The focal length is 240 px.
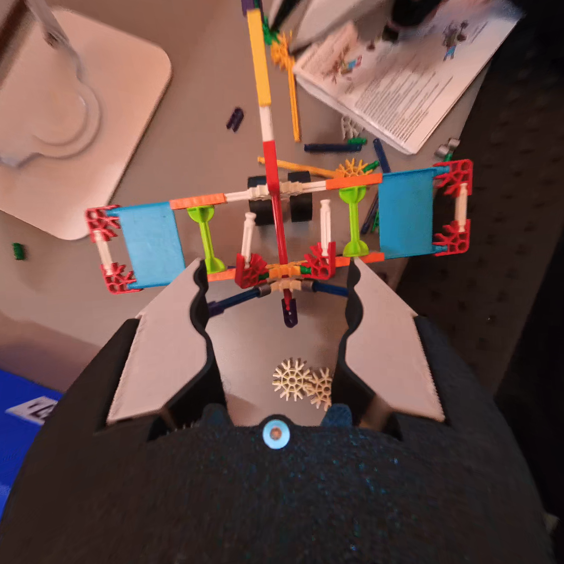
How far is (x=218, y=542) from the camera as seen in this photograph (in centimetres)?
3.8

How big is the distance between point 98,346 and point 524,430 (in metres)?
0.434

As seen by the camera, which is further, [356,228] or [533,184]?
[533,184]

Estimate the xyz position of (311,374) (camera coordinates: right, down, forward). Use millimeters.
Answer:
(28, 88, 226)

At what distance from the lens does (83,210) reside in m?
0.245

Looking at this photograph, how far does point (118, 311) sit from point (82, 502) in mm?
234

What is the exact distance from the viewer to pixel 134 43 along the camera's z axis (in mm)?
254

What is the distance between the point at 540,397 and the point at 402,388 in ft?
0.838

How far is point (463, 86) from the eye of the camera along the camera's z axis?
22.0 centimetres

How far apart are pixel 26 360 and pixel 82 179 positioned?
0.195m

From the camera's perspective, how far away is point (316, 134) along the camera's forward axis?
24.1 centimetres

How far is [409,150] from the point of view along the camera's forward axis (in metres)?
0.225

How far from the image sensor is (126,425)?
0.056m

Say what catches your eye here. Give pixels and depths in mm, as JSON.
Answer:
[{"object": "colourful rod-and-connector toy plane", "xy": [277, 226], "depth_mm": 161}, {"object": "open instruction booklet", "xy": [397, 79], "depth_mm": 226}, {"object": "worktop", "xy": [189, 122], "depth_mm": 249}]

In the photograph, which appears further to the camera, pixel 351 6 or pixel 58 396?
pixel 58 396

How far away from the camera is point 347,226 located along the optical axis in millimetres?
234

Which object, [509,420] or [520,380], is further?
[509,420]

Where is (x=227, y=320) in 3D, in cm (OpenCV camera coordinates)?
(-5.4, 3.8, 23.5)
